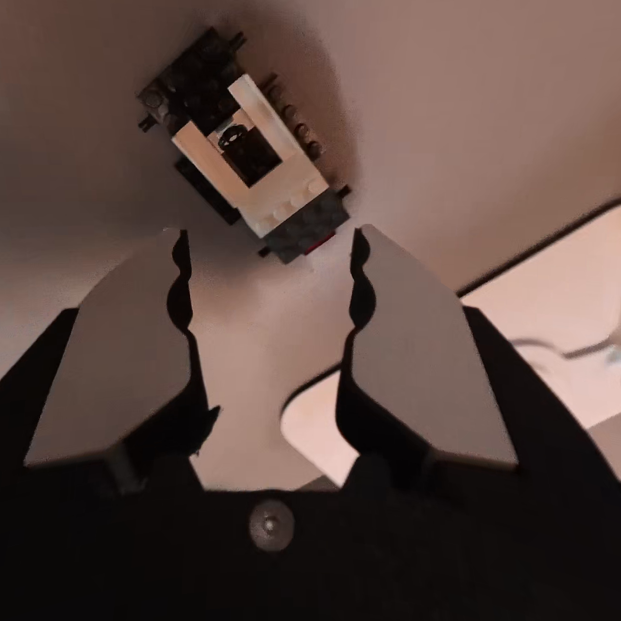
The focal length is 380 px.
closer one (the point at 275,308, the point at 248,71)	The point at 248,71.
closer: the point at 434,13 or the point at 293,495	The point at 293,495.
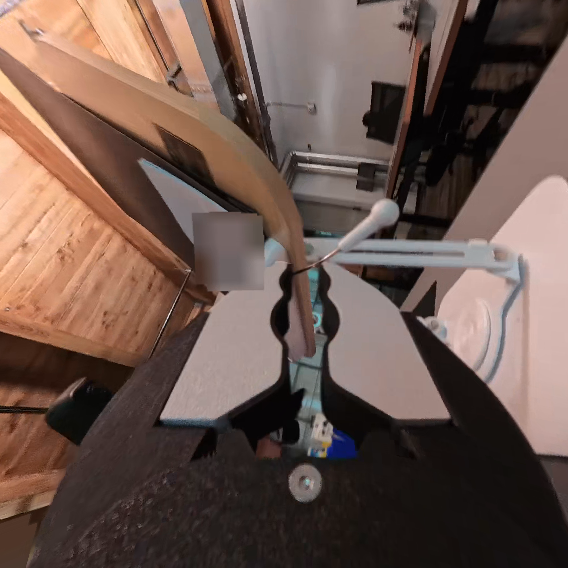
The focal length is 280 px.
closer one (the point at 206,306, the point at 95,128)	The point at 95,128.
closer: the point at 143,14 or the point at 567,372	The point at 567,372.
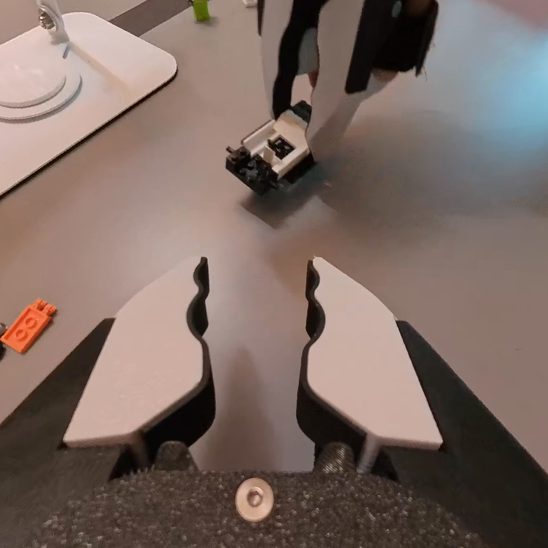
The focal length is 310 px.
closer one (the point at 204,407, the point at 419,2)	The point at 204,407.
closer: the point at 262,321 or the point at 541,9	The point at 262,321.
